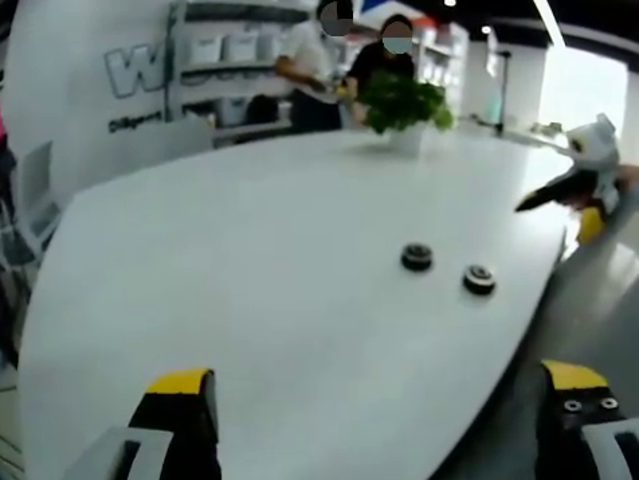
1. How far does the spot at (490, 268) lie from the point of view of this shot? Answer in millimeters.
The spot at (490, 268) sits about 338 millimeters away.
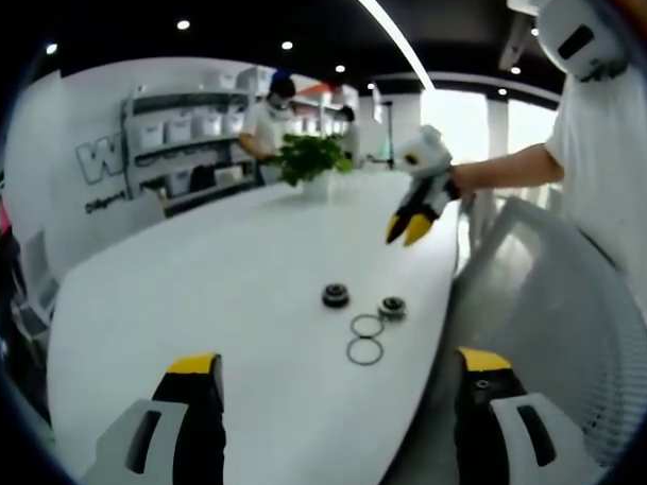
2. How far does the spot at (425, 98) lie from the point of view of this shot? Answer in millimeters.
The spot at (425, 98) sits about 4058 millimeters away.
